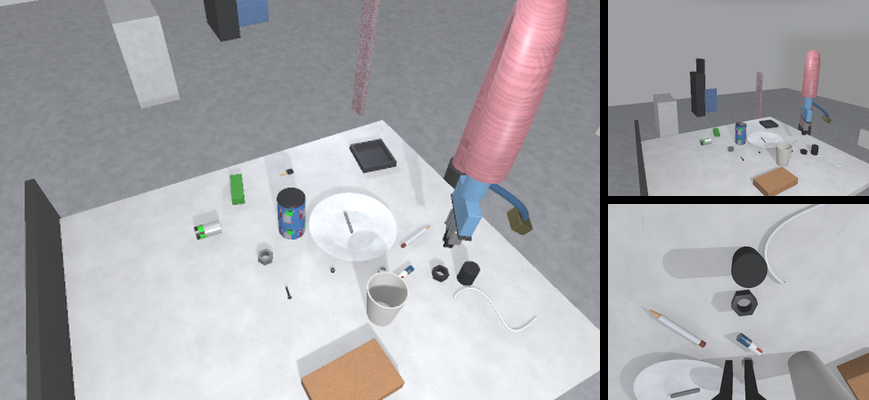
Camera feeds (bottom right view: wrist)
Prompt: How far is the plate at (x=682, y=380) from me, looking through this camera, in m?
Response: Looks like 0.284 m.

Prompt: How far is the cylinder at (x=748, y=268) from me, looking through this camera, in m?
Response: Looks like 0.137 m.

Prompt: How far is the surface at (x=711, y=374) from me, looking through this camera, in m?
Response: Looks like 0.277 m.

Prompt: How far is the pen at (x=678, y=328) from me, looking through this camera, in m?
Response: Looks like 0.219 m.

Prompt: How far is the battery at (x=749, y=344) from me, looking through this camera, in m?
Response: Looks like 0.230 m.

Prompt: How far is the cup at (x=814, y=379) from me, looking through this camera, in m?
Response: Looks like 0.205 m.

